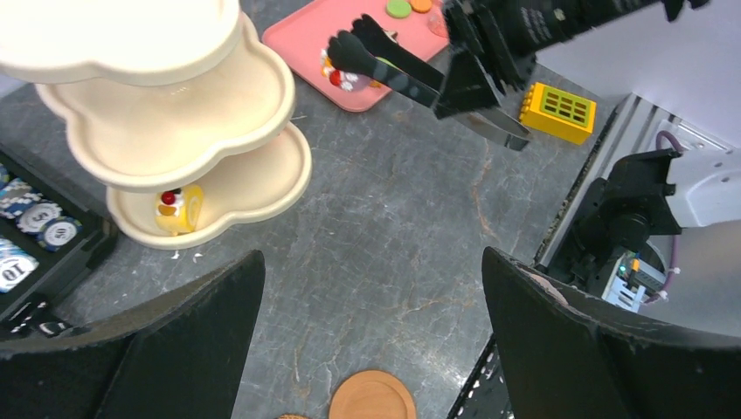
Question: Hit the yellow toy pastry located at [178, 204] sideways toward the nearest side edge of the frame. Which way is that, left or right? Answer in JSON.
Answer: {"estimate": "left"}

Question: To tow the yellow toy pastry closer to the centre of the photo, which side of it should the rope be tied to, right or left? Answer in JSON.
Answer: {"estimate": "right"}

